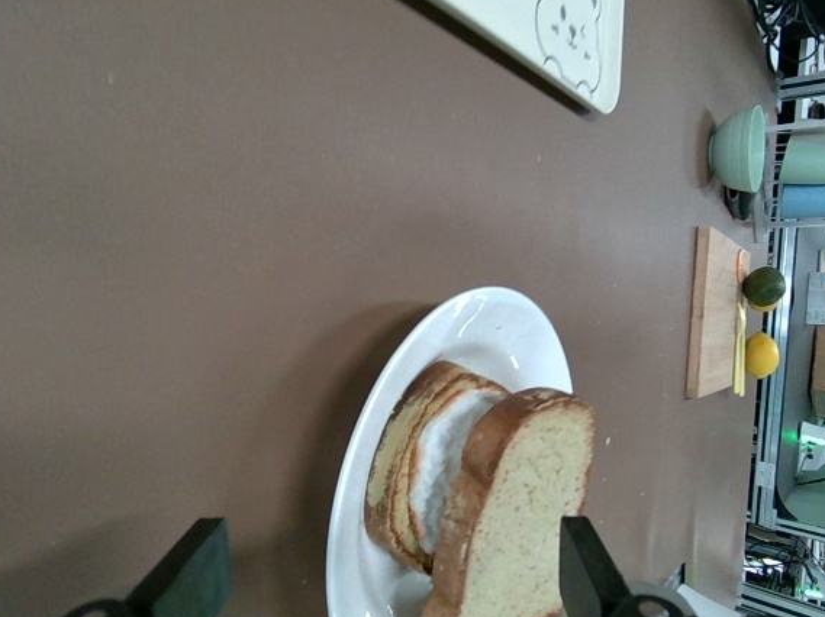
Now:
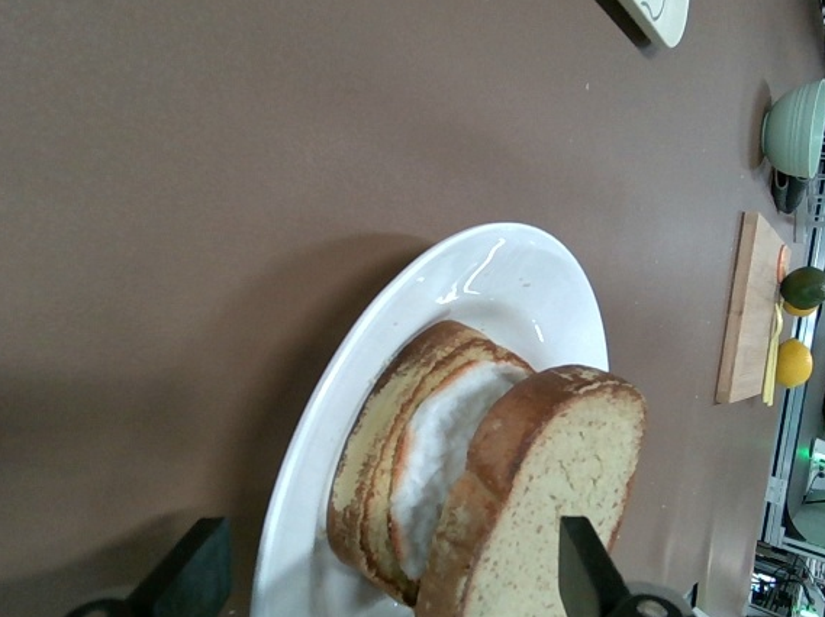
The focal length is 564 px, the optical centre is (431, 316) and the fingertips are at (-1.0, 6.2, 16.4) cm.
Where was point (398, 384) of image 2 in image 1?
[408, 412]
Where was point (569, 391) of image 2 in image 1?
[529, 409]
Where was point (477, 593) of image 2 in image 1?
[475, 555]
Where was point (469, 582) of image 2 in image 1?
[468, 548]
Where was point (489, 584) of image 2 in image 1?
[483, 549]
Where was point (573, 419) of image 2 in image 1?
[535, 428]
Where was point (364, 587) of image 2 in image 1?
[395, 561]
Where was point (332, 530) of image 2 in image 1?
[368, 521]
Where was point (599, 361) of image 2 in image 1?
[562, 379]
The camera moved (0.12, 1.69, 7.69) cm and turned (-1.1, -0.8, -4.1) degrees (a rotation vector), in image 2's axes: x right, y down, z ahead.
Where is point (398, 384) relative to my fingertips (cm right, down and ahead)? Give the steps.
Same point in image 1: (408, 412)
Lens distortion: small, but there's too little parallax to triangulate reliably
Depth by eye ≈ 18.9 cm
Right of the camera = (x − centre x) × depth / focal length = (398 − 431) × 18.9 / 564 = -1.1 cm
Down from the camera = (y − centre y) × depth / focal length = (384 − 316) × 18.9 / 564 = 2.3 cm
From the fingertips = (right, down, depth) − fingertips = (-1.1, 2.3, 18.9) − (-1.0, 6.2, 16.4) = (-0.1, -3.9, 2.5) cm
Between the fingers? no
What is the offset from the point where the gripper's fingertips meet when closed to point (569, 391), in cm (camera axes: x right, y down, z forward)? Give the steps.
Same point in image 1: (529, 409)
Lens distortion: small
Without the rotation = (529, 409) rotated by (1.1, 0.8, 4.1) degrees = (530, 405)
Disparity in x = 530 − 569 = -39 px
Pixels from centre = 530 − 431 = 99 px
Depth = (focal length × move right − pixels from centre × move ahead) / disparity = (564 × 0.12 − 99 × 7.69) / (-39) = (67.68 − 761.31) / (-39) = -693.63 / (-39) = 17.8 cm
Right of the camera = (x − centre x) × depth / focal length = (569 − 431) × 17.8 / 564 = 4.4 cm
Down from the camera = (y − centre y) × depth / focal length = (391 − 316) × 17.8 / 564 = 2.4 cm
From the fingertips = (right, down, depth) − fingertips = (4.4, 2.4, 17.8) − (-1.0, 6.2, 16.4) = (5.4, -3.8, 1.4) cm
Between the fingers? no
